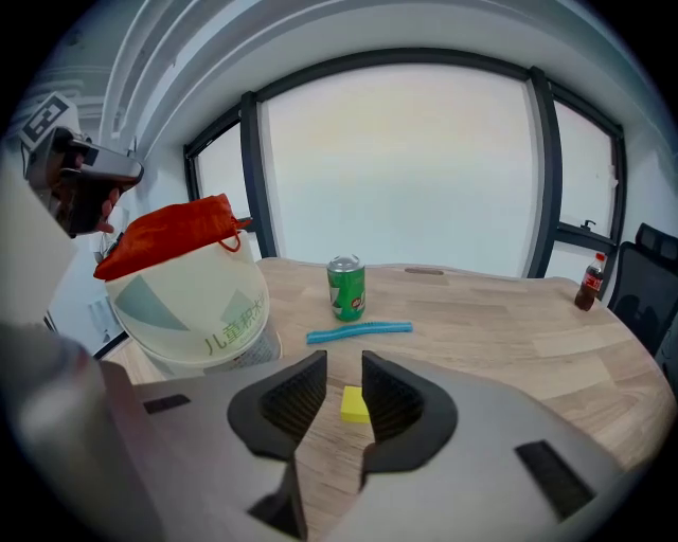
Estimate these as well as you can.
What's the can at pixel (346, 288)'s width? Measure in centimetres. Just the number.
6
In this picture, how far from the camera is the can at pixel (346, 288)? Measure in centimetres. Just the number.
26
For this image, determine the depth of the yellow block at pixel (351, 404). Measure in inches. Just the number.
5
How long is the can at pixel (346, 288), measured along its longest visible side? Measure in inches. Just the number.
5
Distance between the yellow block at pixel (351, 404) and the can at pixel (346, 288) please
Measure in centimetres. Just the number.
16
